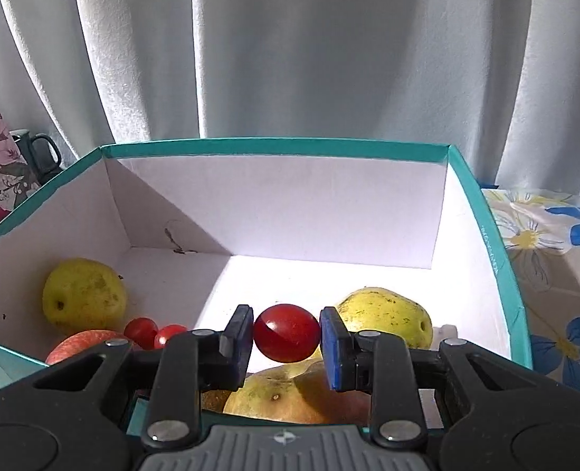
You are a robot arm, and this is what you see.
teal box in frame: yes
cherry tomato (x, y): (286,333)
viewer distance to the surface at (340,338): 10.1 cm
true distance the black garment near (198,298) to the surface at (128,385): not in this picture
the surface at (48,224) observed depth: 25.3 cm
